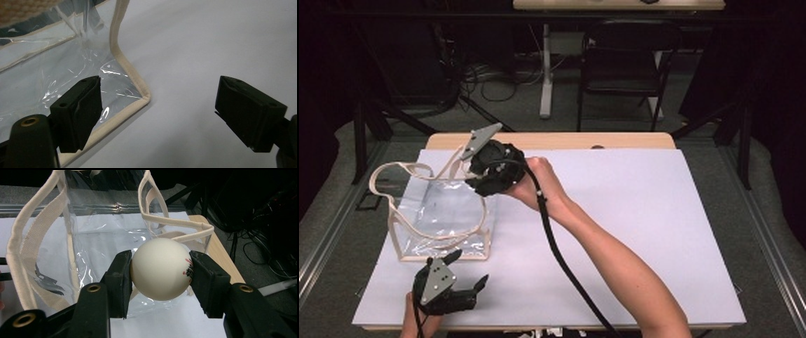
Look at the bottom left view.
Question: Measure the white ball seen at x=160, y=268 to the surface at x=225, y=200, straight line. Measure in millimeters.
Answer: Roughly 1509 mm

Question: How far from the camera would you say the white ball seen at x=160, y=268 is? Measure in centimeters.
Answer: Roughly 8.4 cm

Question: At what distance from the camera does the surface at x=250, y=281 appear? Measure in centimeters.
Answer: Roughly 126.9 cm

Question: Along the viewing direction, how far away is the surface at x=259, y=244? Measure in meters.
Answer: Roughly 1.524 m

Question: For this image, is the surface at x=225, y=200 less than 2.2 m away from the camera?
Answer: Yep

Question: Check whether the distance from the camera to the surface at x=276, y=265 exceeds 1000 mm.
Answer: Yep

